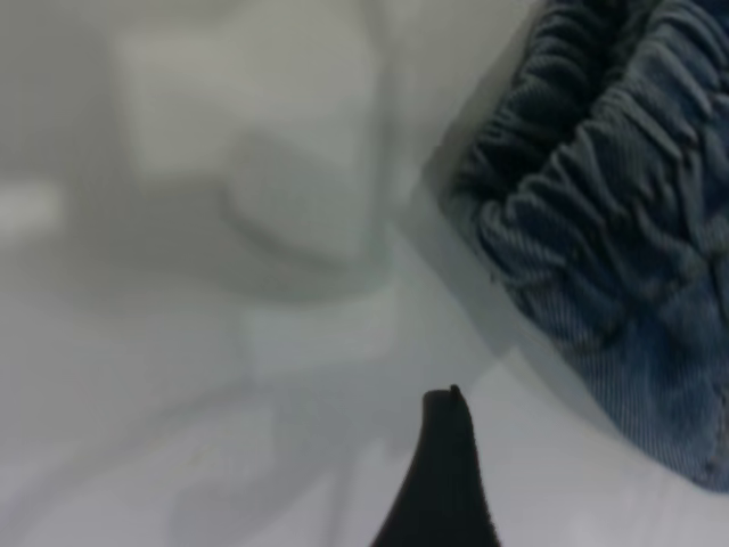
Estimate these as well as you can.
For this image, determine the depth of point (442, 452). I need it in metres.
0.102
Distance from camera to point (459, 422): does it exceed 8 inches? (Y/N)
N
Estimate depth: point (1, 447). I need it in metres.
0.147
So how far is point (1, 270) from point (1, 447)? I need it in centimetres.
3.7
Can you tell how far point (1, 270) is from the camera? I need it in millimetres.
143
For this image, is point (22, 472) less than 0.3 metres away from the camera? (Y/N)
Y
